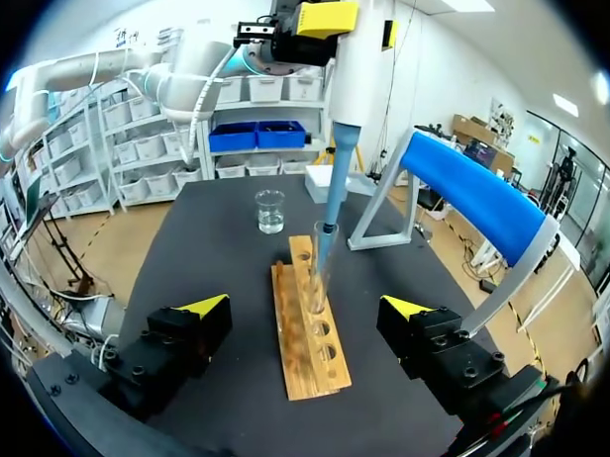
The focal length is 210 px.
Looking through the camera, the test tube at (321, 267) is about 19.0 cm away.
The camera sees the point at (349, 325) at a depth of 30.5 cm.
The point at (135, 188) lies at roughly 158.5 cm from the camera.
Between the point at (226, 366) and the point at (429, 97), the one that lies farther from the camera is the point at (429, 97).
